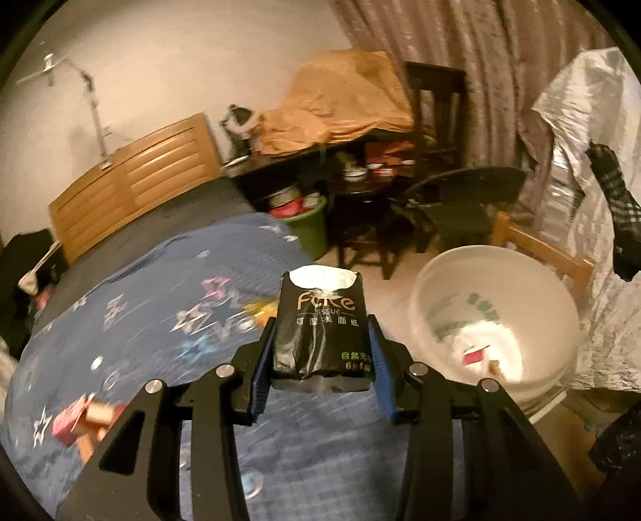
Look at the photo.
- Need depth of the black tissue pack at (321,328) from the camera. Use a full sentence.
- Seen from the camera, the black tissue pack at (321,328) lies at a depth of 100 mm.
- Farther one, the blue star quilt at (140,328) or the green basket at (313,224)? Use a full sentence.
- In this photo, of the blue star quilt at (140,328) and the green basket at (313,224), the more distant one is the green basket.
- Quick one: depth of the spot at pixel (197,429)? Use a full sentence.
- The camera is separated from the spot at pixel (197,429) by 47 mm.
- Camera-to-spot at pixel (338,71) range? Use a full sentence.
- Along the camera's viewing axis, the spot at pixel (338,71) is 1150 mm out.
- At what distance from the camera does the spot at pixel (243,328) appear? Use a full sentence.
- The spot at pixel (243,328) sits 346 mm from the camera.
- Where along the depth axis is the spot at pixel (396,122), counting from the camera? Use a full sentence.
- The distance from the camera to the spot at pixel (396,122) is 1060 mm.
